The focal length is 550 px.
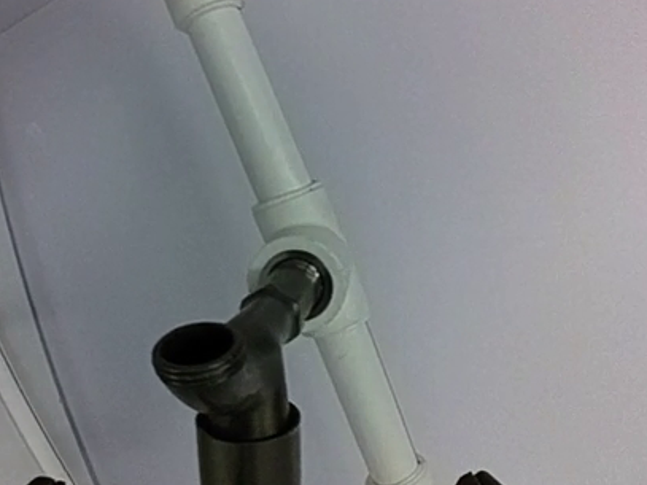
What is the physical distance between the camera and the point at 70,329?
599 mm

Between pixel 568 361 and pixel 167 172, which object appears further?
pixel 167 172

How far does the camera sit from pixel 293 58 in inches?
22.27

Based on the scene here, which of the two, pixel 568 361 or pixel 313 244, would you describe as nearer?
pixel 313 244

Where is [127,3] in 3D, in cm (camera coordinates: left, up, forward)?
(23.2, 29.0, 58.9)

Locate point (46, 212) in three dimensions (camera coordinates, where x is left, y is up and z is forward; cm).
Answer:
(33.4, 3.6, 60.2)

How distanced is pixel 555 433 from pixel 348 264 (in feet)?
1.472

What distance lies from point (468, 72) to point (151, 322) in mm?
439

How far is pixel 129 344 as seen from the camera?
59.0cm

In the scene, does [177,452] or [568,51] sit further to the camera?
[177,452]

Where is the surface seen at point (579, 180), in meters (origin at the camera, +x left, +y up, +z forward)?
(-0.270, 0.063, 0.532)

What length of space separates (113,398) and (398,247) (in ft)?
1.214

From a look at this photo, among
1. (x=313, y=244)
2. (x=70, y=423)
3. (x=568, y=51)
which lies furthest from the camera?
(x=70, y=423)

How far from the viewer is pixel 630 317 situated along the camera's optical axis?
0.525m

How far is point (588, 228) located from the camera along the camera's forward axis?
0.531m

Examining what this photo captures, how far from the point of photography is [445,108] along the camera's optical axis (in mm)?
547

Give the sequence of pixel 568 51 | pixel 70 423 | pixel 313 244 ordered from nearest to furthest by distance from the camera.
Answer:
pixel 313 244 → pixel 568 51 → pixel 70 423

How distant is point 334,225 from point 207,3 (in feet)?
0.329

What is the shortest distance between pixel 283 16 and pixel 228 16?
1.320 feet

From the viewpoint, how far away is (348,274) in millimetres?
211

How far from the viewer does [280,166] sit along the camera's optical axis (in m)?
0.204

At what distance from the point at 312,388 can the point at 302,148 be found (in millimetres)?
252

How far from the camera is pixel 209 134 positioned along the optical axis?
0.577m
